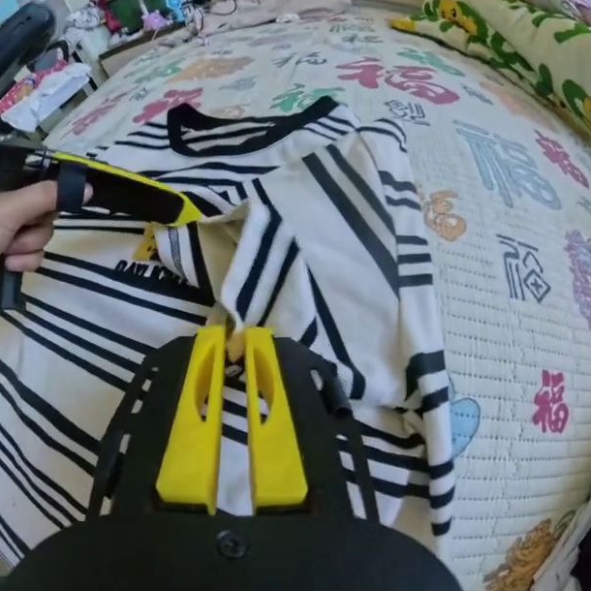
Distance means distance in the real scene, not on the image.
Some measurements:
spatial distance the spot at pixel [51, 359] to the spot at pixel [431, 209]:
43.3 centimeters
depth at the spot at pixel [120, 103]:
53.8 centimeters
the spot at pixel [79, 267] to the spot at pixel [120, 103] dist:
59.7 centimeters
